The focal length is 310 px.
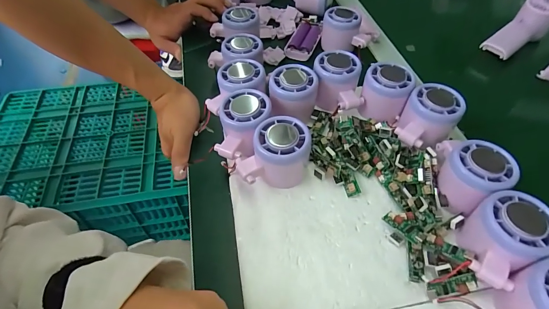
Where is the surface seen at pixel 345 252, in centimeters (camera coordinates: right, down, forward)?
(6.5, 8.9, 28.4)

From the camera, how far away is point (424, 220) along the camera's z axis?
28.1 centimetres

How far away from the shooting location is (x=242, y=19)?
1.499ft

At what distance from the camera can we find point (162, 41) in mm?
510

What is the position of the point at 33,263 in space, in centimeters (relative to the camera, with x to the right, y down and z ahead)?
(-20.1, 9.1, 25.9)

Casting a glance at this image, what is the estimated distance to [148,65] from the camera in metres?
0.359

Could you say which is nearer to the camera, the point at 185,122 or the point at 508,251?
the point at 508,251

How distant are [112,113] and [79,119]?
3.36 inches

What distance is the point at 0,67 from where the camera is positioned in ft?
5.066

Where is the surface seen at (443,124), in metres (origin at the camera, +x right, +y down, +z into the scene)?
(0.176, -0.032, 0.324)

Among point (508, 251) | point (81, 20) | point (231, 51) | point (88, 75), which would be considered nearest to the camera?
point (508, 251)

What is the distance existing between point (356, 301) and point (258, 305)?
0.271 ft

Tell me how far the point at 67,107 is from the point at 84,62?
66.9 centimetres

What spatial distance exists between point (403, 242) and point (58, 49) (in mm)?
386

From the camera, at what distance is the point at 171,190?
28.32 inches

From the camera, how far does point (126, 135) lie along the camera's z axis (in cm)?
83.7

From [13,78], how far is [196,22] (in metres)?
1.593

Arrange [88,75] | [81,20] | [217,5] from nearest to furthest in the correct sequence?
[81,20] < [217,5] < [88,75]

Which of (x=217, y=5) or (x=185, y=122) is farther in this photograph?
(x=217, y=5)

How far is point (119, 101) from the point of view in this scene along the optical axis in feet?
2.992

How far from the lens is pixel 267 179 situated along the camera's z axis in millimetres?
323

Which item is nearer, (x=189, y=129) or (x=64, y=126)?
(x=189, y=129)

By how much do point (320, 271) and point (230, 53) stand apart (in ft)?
0.940
